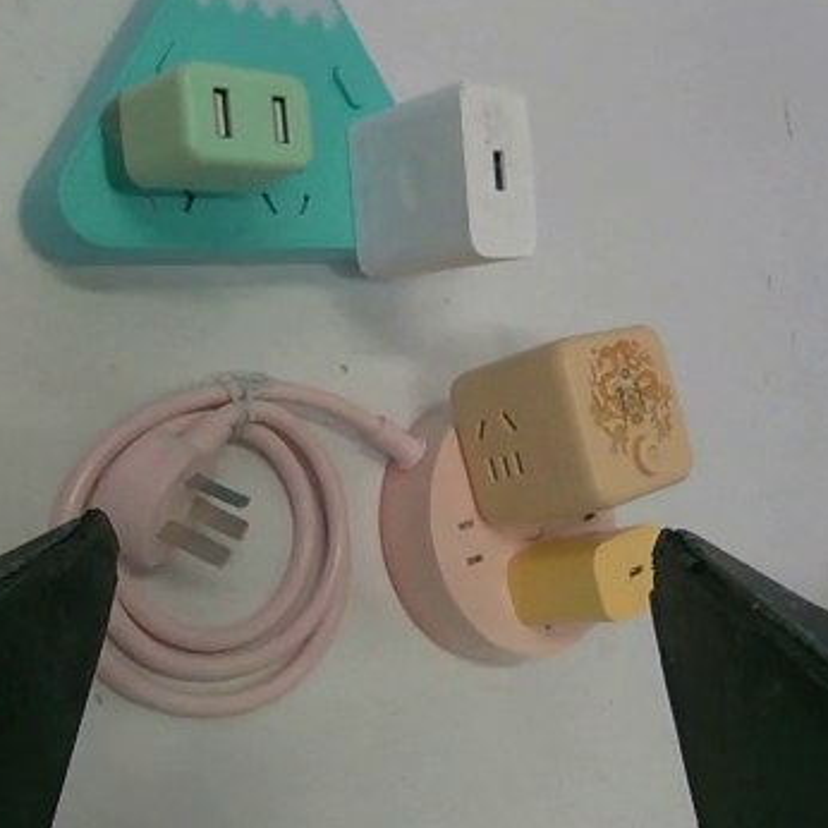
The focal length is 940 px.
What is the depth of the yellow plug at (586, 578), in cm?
31.3
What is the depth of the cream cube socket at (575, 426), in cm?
32.6
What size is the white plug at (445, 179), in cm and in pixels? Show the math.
Actual size ≈ 6.0 cm
Endpoints: (354, 186), (531, 173)
Size in the image = √((531 - 354)² + (186 - 173)²) = 177 px
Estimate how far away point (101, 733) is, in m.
0.267
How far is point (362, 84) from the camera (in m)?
0.323
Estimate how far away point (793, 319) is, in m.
0.579
